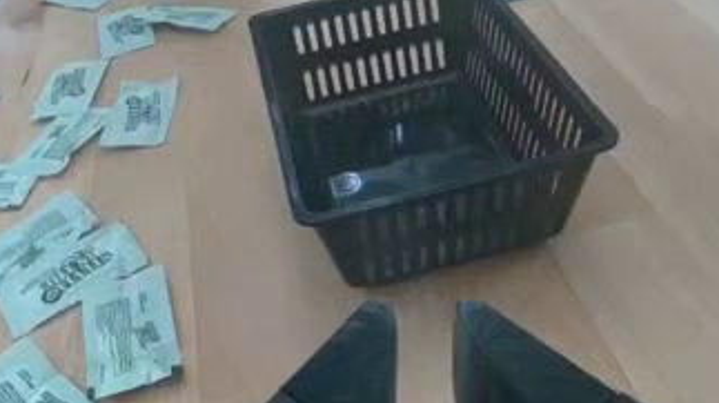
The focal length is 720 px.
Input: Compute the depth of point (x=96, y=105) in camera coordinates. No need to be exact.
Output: About 41 cm
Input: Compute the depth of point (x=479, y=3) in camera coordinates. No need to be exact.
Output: About 34 cm
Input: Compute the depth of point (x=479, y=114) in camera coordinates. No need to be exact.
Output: About 35 cm
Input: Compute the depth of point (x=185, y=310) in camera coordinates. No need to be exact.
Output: About 29 cm
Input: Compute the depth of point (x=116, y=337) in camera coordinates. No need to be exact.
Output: About 28 cm
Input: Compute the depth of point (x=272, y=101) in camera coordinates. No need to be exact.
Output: About 30 cm
